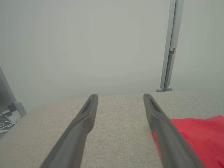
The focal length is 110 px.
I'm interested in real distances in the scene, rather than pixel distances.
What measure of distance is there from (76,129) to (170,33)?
0.750 metres

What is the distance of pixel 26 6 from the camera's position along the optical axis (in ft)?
1.887

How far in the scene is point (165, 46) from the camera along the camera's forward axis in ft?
2.187

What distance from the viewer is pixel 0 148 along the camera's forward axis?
29.6 centimetres

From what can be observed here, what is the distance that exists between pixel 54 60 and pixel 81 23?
25.9 cm

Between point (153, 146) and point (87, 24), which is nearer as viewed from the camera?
point (153, 146)

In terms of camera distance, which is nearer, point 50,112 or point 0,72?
point 50,112

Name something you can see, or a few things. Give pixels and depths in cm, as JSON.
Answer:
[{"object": "garment", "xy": [218, 140], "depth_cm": 19.4}]

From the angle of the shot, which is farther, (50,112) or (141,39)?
(141,39)

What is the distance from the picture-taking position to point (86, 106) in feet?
0.291

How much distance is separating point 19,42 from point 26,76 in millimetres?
195

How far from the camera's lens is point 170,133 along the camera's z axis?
0.206 ft

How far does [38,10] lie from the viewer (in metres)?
0.584

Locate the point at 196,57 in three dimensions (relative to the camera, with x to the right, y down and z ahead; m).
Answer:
(0.551, -0.173, 0.691)

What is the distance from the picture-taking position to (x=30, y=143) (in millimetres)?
294

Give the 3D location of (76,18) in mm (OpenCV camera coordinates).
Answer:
(-177, -334, 605)

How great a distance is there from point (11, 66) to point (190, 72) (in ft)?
3.654

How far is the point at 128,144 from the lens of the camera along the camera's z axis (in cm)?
25.1
